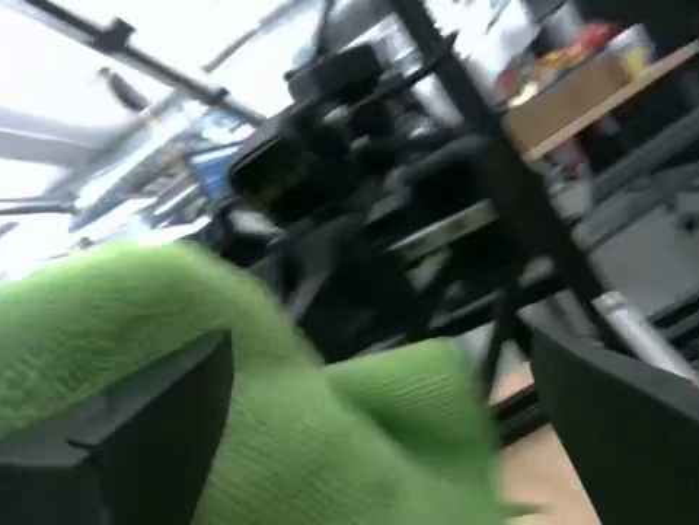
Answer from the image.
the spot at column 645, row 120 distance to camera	2957 mm.
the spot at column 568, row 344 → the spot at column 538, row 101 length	2975 mm.
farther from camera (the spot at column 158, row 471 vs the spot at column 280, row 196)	The spot at column 280, row 196.
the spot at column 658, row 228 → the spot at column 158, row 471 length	3991 mm.
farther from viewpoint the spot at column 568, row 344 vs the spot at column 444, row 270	The spot at column 444, row 270.
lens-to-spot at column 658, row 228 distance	3355 mm.
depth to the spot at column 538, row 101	2720 mm.
